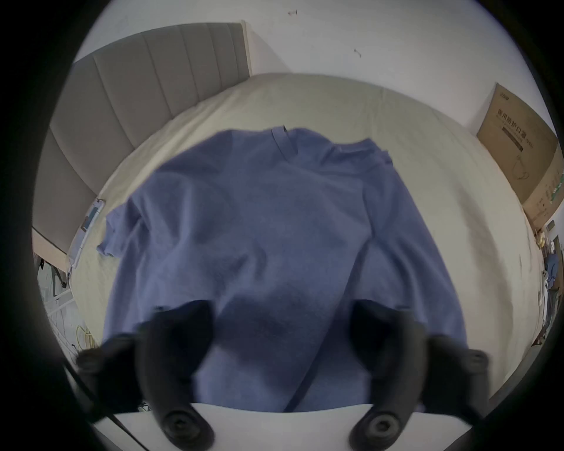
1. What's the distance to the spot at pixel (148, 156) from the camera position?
0.262 m.
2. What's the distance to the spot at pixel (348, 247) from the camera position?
0.131 m.
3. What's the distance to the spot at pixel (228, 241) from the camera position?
0.135 m.
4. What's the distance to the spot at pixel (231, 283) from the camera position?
0.117 m.
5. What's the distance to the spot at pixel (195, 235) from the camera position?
0.127 m.
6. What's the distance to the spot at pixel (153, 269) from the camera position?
0.121 m.
